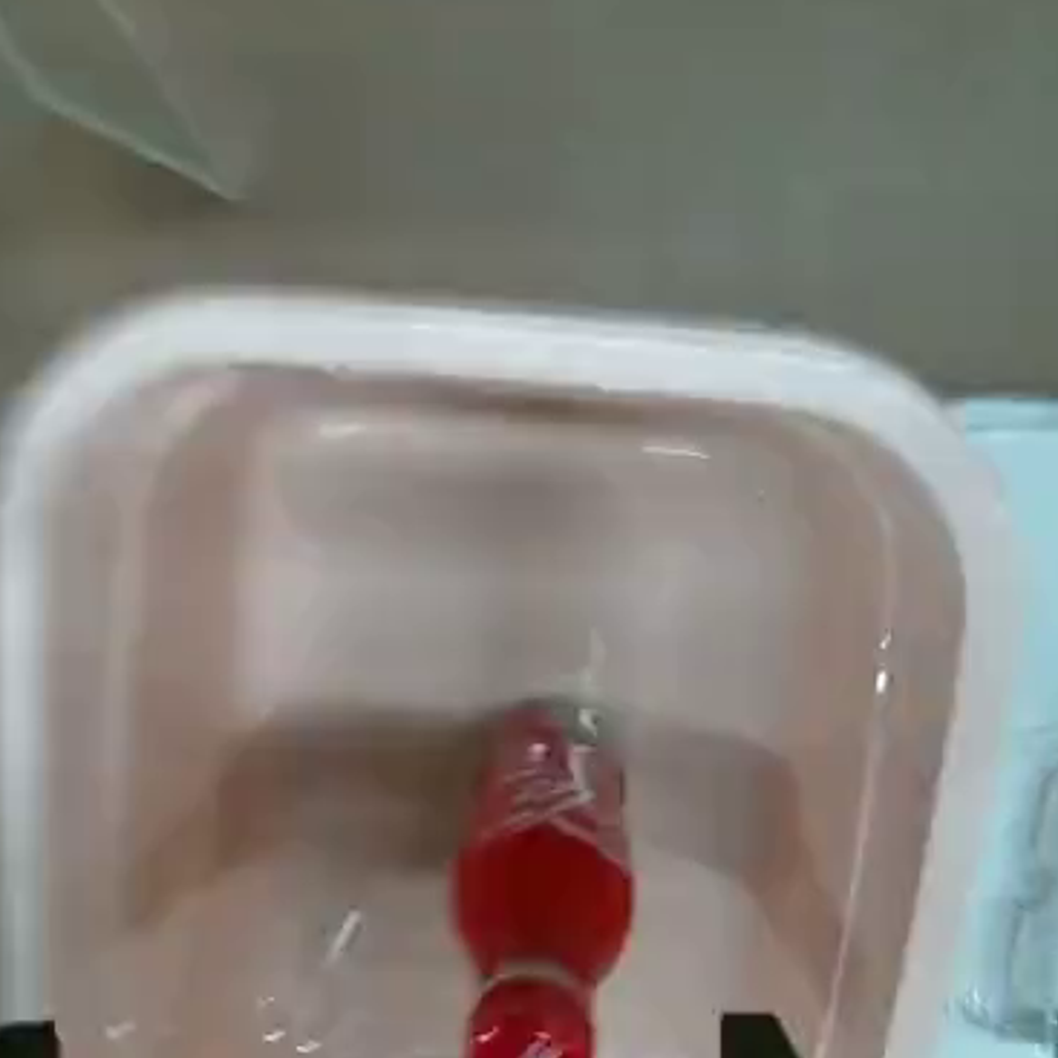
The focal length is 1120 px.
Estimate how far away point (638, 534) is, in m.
0.38
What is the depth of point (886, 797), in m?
0.29
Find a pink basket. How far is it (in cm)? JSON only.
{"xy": [488, 332], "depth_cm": 24.0}
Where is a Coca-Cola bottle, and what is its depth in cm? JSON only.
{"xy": [549, 874], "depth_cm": 29.1}
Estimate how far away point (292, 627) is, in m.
0.41
